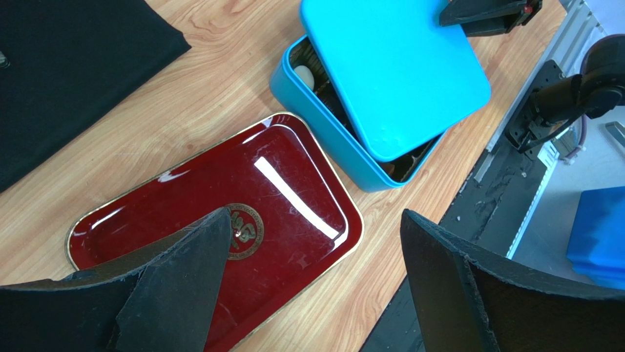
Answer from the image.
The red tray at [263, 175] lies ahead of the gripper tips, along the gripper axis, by 0.135 meters.
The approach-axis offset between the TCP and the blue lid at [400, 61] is 0.230 meters.
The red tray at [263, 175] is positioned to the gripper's left.
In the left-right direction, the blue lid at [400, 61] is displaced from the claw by 0.088 meters to the right.
